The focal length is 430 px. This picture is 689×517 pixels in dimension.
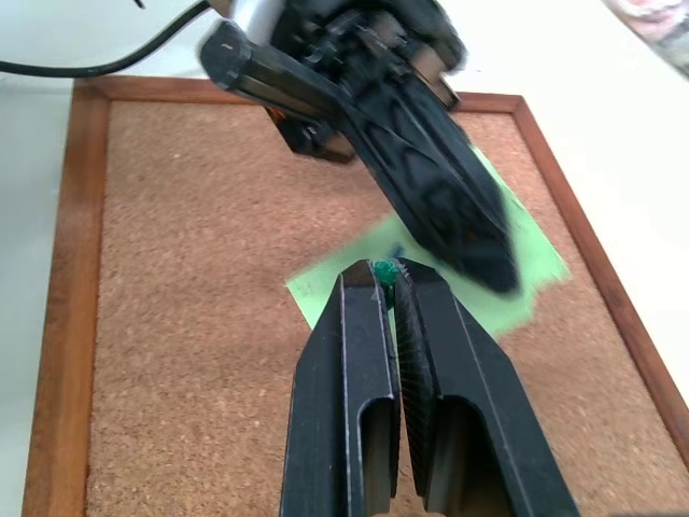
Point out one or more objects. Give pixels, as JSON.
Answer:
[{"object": "green pushpin", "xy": [381, 269]}]

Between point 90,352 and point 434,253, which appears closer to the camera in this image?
point 434,253

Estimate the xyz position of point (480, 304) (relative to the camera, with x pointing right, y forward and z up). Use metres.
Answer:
(0.042, 0.126, -0.014)

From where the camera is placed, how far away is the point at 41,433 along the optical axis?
150mm

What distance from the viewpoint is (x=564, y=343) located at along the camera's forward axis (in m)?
0.22

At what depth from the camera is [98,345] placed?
169 millimetres

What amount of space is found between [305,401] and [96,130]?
0.22 meters

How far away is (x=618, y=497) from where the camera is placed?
187 millimetres

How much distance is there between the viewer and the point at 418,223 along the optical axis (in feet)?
0.43

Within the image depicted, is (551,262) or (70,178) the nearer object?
(551,262)

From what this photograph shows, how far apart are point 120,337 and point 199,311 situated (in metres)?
0.03

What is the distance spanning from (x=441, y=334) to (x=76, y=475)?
147 millimetres

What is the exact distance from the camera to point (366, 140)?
13.3 cm

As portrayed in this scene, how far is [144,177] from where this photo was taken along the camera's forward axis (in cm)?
21.3

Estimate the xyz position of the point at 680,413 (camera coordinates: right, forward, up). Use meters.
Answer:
(0.175, 0.213, -0.079)

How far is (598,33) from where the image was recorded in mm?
432

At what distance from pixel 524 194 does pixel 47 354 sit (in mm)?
267

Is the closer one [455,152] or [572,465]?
[455,152]
